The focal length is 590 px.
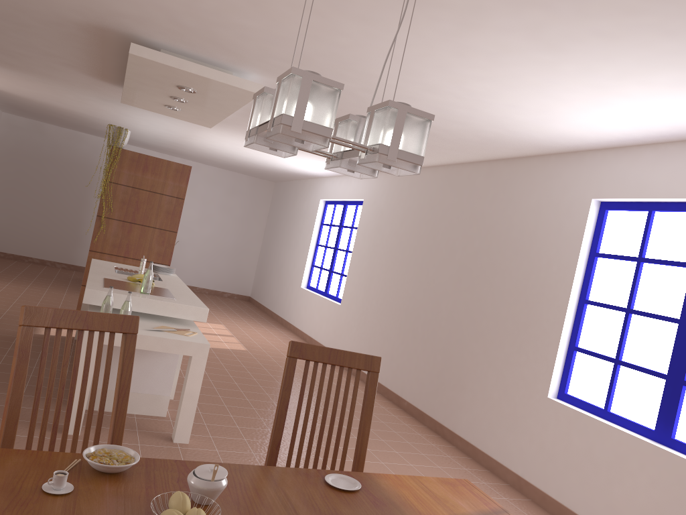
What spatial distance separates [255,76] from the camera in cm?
430

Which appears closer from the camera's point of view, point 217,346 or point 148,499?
point 148,499

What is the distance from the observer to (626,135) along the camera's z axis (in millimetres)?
3744

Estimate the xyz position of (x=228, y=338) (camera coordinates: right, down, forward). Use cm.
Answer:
(-146, 104, 760)

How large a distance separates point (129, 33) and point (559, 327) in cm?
356

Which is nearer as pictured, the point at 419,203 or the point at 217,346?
the point at 419,203

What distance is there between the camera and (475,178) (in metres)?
5.57

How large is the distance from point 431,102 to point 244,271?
869 cm

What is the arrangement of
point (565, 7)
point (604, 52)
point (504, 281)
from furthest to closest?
point (504, 281) > point (604, 52) > point (565, 7)

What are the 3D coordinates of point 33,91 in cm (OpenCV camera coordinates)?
(-380, -203, 728)

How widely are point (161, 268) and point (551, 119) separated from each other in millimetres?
3888

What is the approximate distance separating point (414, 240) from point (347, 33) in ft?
11.7

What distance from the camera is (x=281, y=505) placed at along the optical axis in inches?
58.7

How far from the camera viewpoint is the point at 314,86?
109 centimetres

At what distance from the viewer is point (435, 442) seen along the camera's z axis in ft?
16.5

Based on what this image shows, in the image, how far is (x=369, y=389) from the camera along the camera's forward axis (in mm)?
2076

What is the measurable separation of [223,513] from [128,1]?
2928 millimetres

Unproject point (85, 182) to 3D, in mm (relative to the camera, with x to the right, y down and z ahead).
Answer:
(-4724, -1370, 10894)

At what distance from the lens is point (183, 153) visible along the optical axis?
1048cm

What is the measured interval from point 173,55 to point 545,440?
3734mm

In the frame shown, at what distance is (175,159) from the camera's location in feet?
37.5

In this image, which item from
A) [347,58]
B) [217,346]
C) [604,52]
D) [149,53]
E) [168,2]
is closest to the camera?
[604,52]

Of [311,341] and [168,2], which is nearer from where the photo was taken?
[168,2]
